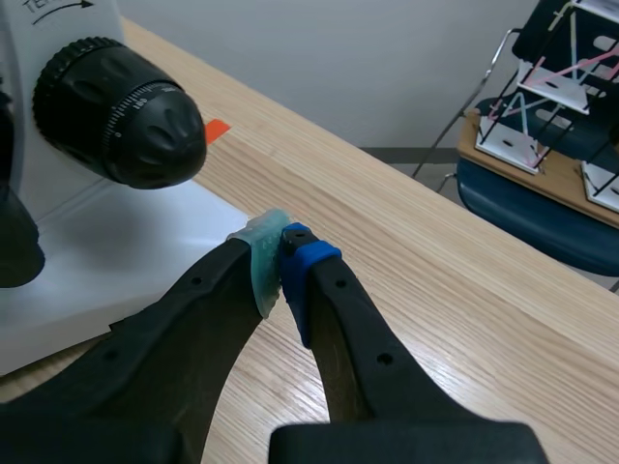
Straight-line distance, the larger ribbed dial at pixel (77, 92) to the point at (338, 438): 159 millimetres.
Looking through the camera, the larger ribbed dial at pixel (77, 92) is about 145 millimetres away.
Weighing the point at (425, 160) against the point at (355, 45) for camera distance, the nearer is the point at (355, 45).
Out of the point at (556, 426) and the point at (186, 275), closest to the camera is the point at (186, 275).
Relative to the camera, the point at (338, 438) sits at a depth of 43 millimetres.
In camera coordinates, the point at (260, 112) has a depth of 388 millimetres.
